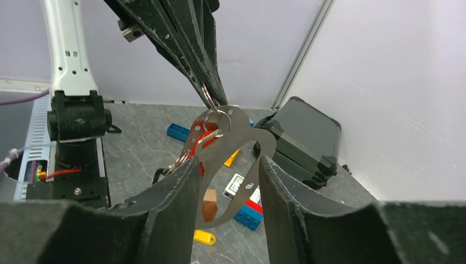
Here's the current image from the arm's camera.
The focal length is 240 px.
What's the forward offset of the yellow key at pixel column 204, row 237 from the fingertips along the tool axis, in millimetres? Answer: About 38 millimeters.
